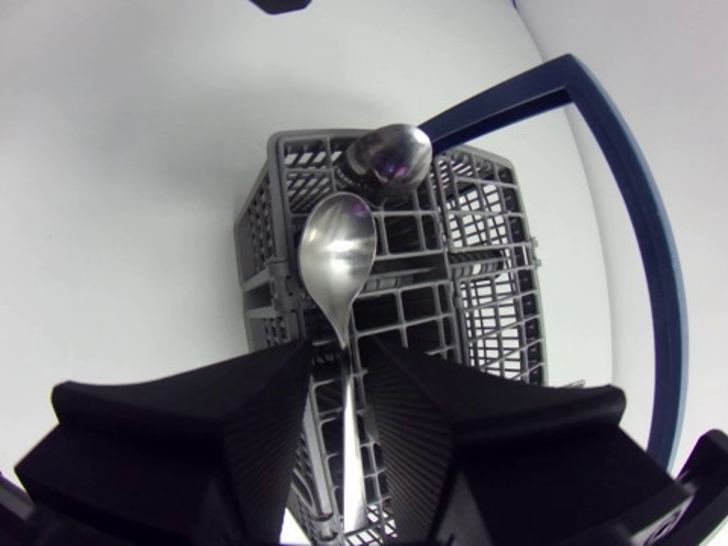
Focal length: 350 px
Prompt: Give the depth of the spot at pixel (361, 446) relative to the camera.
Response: 12.4 cm

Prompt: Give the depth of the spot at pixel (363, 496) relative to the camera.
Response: 11.7 cm

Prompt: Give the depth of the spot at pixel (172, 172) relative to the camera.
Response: 20.4 cm

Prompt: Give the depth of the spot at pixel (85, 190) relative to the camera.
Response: 17.2 cm

